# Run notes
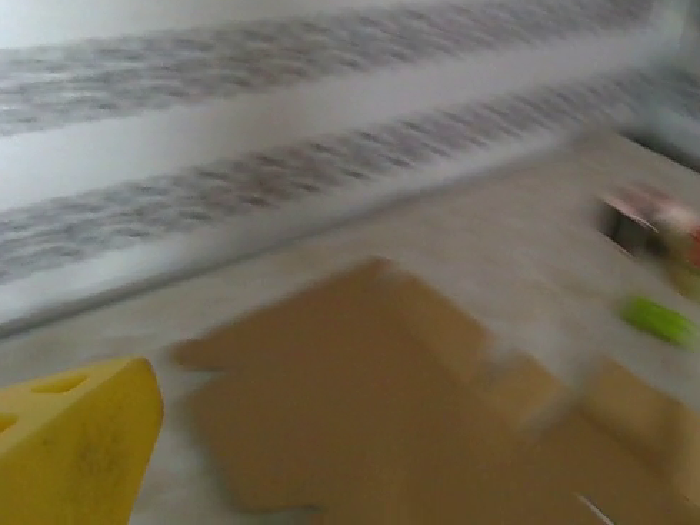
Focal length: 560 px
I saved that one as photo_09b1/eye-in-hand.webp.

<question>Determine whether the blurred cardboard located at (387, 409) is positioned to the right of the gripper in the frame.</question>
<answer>No</answer>
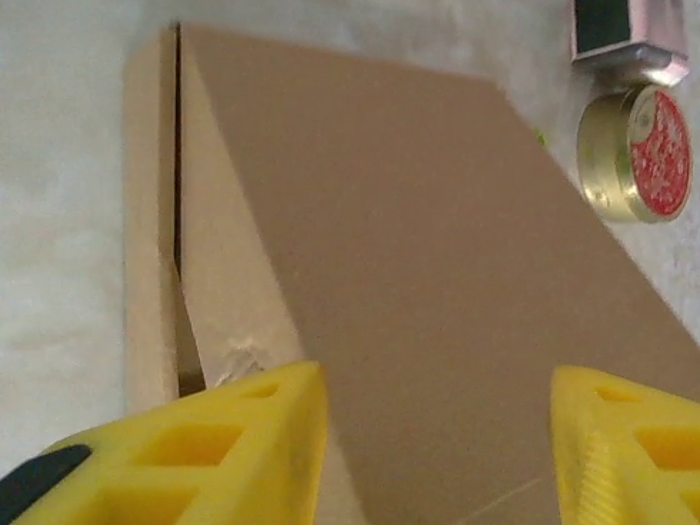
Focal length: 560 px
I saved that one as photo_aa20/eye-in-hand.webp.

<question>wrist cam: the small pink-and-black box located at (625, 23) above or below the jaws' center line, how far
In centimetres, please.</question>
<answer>Roughly 0.8 centimeters up.</answer>
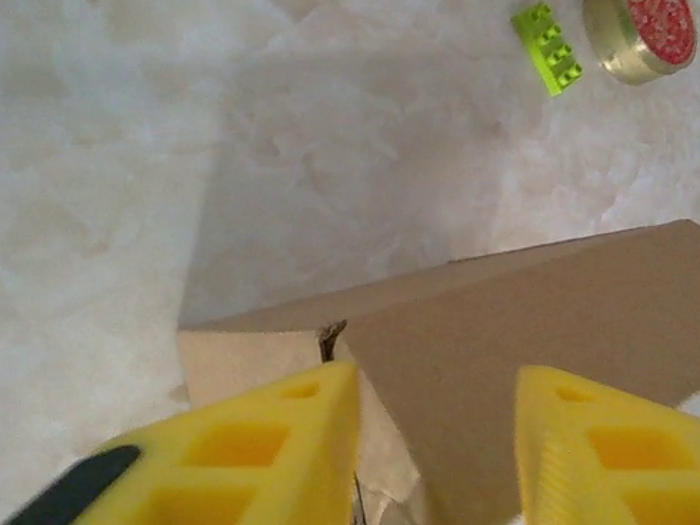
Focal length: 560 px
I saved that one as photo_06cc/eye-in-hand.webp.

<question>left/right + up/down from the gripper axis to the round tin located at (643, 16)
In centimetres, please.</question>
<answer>You'd go 15.7 centimeters right and 0.1 centimeters up.</answer>
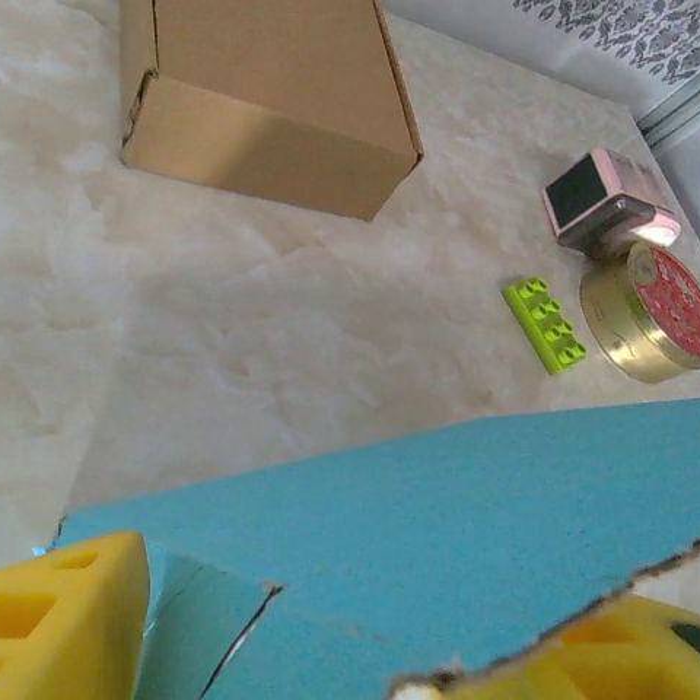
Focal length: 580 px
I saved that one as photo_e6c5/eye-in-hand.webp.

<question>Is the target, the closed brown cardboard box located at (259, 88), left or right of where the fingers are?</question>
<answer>The answer is left.</answer>
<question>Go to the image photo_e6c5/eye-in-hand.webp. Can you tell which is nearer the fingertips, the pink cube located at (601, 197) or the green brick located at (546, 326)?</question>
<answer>The closer one is the green brick.</answer>
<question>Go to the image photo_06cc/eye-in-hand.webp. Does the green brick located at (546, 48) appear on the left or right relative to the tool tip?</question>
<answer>For the green brick located at (546, 48), it's right.</answer>
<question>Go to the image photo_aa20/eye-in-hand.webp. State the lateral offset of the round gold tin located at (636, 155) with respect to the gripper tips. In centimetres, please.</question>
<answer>Should be 13.2 centimeters right.</answer>
